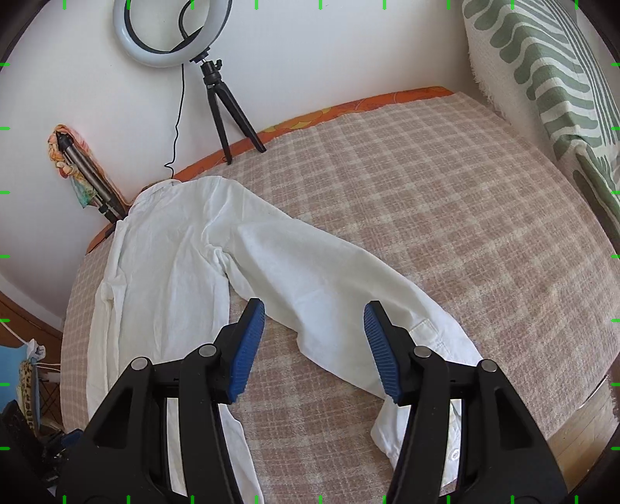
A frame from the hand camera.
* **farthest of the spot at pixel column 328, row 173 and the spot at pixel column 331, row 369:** the spot at pixel column 328, row 173
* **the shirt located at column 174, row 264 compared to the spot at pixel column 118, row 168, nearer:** the shirt located at column 174, row 264
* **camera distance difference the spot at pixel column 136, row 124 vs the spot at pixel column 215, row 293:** 10cm
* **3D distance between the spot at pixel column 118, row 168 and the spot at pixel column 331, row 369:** 64cm
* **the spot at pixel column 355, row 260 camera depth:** 25cm
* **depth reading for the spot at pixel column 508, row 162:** 26cm
